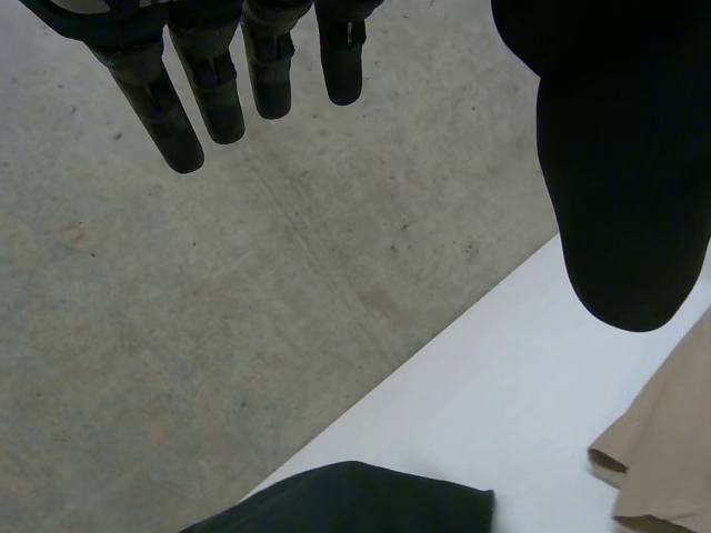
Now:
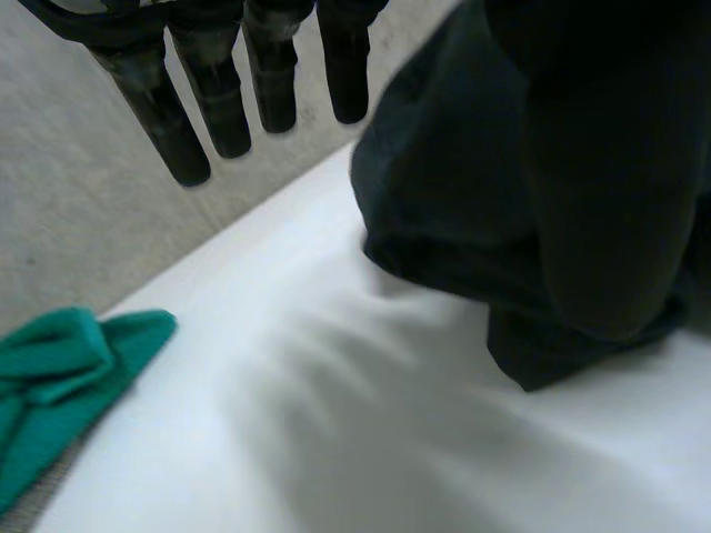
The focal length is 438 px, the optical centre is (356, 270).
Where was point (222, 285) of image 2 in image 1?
[420, 444]
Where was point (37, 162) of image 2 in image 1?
[252, 319]
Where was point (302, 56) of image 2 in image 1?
[464, 197]
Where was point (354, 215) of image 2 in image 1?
[554, 376]
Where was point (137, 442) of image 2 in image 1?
out of view
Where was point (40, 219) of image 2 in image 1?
[252, 367]
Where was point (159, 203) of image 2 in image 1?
[344, 346]
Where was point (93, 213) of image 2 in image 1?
[292, 359]
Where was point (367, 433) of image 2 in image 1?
out of view
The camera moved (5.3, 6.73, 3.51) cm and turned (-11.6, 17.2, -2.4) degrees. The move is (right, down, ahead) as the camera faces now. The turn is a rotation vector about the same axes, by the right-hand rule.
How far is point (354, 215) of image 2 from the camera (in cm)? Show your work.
Same point in image 1: (554, 376)
Lens distortion: small
Without the rotation = (554, 376) rotated by (11.6, -17.2, 2.4) degrees = (405, 285)
Parallax in y = 285 - 215 = 70 px
Pixels from centre = 285 - 270 = 15 px
Depth = (focal length * move down - pixels from centre * move ahead) / parallax = (438 * 6.73 - 15 * 3.51) / 70 = (2947.74 - 52.65) / 70 = 2895.09 / 70 = 41.4 cm
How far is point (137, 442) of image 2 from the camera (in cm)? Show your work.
Same point in image 1: out of view, so can't triangulate
Estimated depth ≈ 25.9 cm
